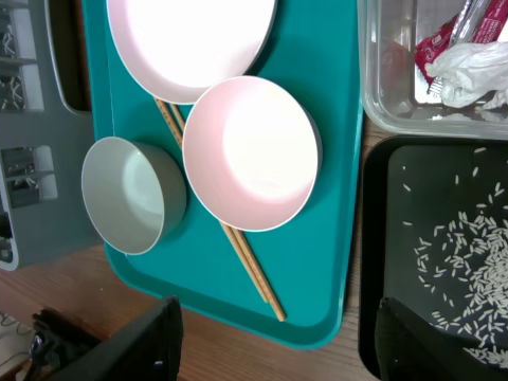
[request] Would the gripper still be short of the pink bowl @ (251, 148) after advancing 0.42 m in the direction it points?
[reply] No
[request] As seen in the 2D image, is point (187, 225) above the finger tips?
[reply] Yes.
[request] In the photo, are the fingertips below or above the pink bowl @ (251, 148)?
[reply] The fingertips appear below the pink bowl @ (251, 148) in the photo.
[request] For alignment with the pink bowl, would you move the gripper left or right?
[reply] From what I can see, left.
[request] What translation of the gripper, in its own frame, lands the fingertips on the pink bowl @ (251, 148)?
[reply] Go 0.025 m left, 0.023 m down and 0.220 m forward.
